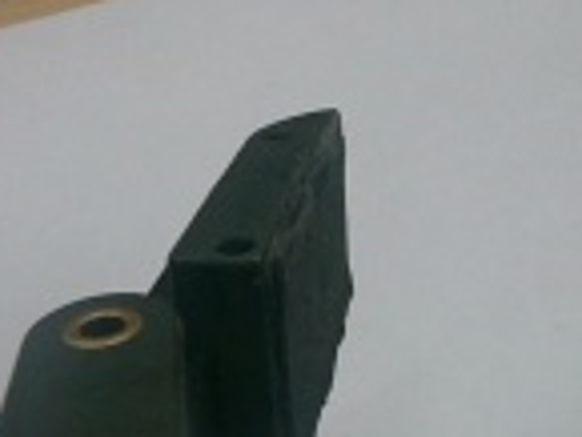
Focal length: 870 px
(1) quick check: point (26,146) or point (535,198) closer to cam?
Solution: point (535,198)
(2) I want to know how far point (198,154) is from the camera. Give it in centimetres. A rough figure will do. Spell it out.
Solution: thirty-two centimetres
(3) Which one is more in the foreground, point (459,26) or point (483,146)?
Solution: point (483,146)
